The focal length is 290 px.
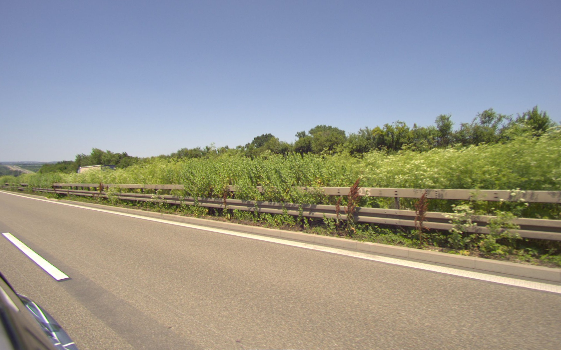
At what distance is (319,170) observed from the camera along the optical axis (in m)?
7.48

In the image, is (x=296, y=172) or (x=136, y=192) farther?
(x=136, y=192)

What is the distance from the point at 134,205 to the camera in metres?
14.2

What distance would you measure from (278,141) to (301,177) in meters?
36.2

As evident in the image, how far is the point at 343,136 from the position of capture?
116ft

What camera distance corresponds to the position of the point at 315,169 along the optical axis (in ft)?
24.8

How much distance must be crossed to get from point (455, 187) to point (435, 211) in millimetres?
665

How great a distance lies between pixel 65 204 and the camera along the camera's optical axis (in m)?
18.0

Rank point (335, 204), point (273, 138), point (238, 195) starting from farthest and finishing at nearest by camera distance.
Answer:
point (273, 138)
point (238, 195)
point (335, 204)

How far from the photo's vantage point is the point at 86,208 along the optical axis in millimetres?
15368

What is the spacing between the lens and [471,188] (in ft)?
17.0

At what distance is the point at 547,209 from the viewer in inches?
188

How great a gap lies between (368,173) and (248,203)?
11.4ft

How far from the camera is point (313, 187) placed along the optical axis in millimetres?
7318

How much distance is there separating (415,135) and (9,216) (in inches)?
1266

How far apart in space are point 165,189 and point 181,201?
161cm

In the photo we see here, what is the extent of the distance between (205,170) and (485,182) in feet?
26.9

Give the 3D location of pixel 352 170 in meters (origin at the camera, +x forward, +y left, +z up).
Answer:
(7.37, -1.93, 0.08)

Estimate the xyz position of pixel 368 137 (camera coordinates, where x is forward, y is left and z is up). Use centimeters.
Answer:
(3394, -1081, 413)

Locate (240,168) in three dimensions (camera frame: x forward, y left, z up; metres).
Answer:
(9.25, 1.14, 0.17)

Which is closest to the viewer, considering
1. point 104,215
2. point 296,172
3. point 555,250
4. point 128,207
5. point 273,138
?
point 555,250

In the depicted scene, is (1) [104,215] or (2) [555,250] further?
(1) [104,215]

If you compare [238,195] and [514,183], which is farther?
[238,195]
